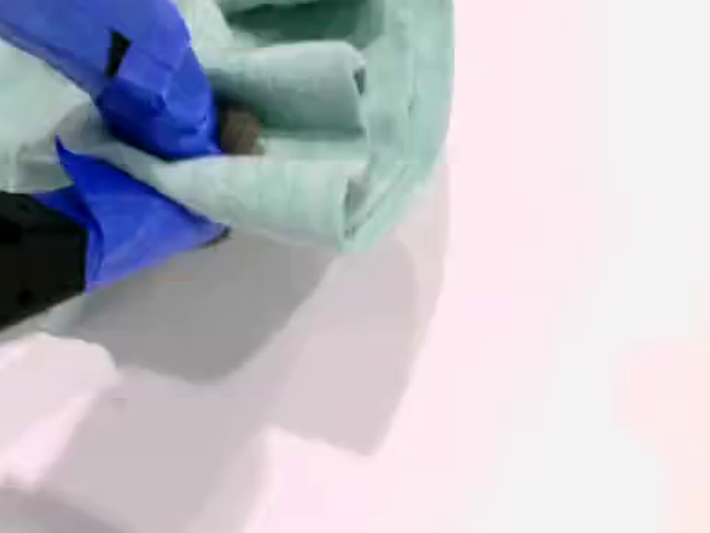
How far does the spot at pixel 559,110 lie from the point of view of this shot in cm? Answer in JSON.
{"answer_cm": 16.3}
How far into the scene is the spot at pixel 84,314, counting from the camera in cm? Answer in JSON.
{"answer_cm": 17.3}
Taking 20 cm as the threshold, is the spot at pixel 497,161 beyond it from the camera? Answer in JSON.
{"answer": false}
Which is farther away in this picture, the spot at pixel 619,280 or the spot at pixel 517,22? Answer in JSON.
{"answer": "spot at pixel 517,22"}
